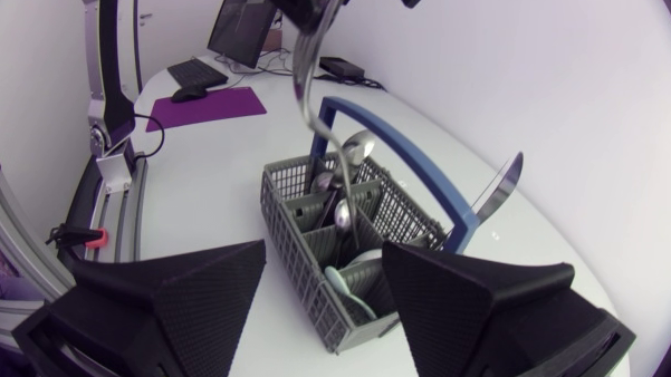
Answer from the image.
<question>I'd like the distance from the camera to the spot at (281, 268).</question>
<answer>approx. 0.329 m</answer>
<question>Work out whether the spot at (328, 211) or the knife @ (496, 193) is the more distant one.</question>
<answer>the spot at (328, 211)</answer>
<question>What is the direct line distance between the knife @ (496, 193) and the spot at (465, 303)?</question>
<answer>approx. 0.192 m</answer>
